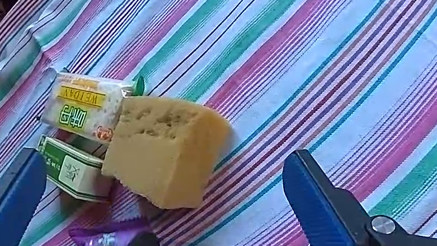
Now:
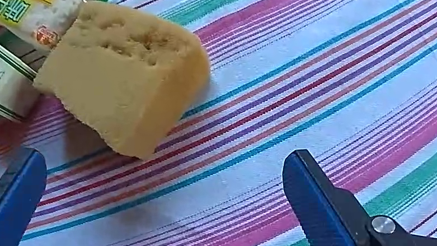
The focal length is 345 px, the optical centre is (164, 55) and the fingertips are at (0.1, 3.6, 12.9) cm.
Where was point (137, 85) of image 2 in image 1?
[165, 157]
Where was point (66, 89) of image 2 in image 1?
[121, 172]
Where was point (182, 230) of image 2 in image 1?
out of view
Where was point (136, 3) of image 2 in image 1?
[165, 87]
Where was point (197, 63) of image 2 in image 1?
[212, 125]
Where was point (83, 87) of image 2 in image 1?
[132, 168]
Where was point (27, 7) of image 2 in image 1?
[85, 114]
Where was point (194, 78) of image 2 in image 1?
[213, 137]
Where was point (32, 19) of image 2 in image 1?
[90, 122]
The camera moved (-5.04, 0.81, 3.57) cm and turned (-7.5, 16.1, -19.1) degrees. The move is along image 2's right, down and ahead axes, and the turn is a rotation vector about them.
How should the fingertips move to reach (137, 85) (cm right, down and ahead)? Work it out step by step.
Match in image 1: (165, 157)
Lens distortion: small
Without the rotation = (165, 157) rotated by (7.5, -16.1, 19.1) degrees = (41, 92)
Shift in x = 41 − 137 = -96 px
Pixels from centre = 41 − 164 = -123 px
Depth = (focal length × move right − pixels from centre × move ahead) ÷ shift = (345 × (-5.04) − (-123) × 3.57) ÷ (-96) = (-1738.8 − (-439.11)) ÷ (-96) = -1299.69 ÷ (-96) = 13.5 cm
Right of the camera = (x − centre x) × depth ÷ focal length = (137 − 164) × 13.5 ÷ 345 = -1.1 cm
Down from the camera = (y − centre y) × depth ÷ focal length = (85 − 55) × 13.5 ÷ 345 = 1.2 cm
Offset = (right, down, depth) − fingertips = (-1.1, 1.2, 13.5) − (0.1, 3.6, 12.9) = (-1.2, -2.4, 0.6) cm
Between the fingers? no
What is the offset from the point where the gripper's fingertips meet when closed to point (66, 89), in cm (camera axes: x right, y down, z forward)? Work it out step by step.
Match in image 1: (121, 172)
Lens distortion: small
Without the rotation = (121, 172) rotated by (7.5, -16.1, 19.1) degrees = (-11, 94)
Shift in x = -11 − 66 = -77 px
Pixels from centre = -11 − 164 = -175 px
Depth = (focal length × move right − pixels from centre × move ahead) ÷ shift = (345 × (-5.04) − (-175) × 3.57) ÷ (-77) = (-1738.8 − (-624.75)) ÷ (-77) = -1114.05 ÷ (-77) = 14.5 cm
Right of the camera = (x − centre x) × depth ÷ focal length = (66 − 164) × 14.5 ÷ 345 = -4.1 cm
Down from the camera = (y − centre y) × depth ÷ focal length = (89 − 55) × 14.5 ÷ 345 = 1.4 cm
Offset = (right, down, depth) − fingertips = (-4.1, 1.4, 14.5) − (0.1, 3.6, 12.9) = (-4.2, -2.2, 1.6) cm
Between the fingers? no
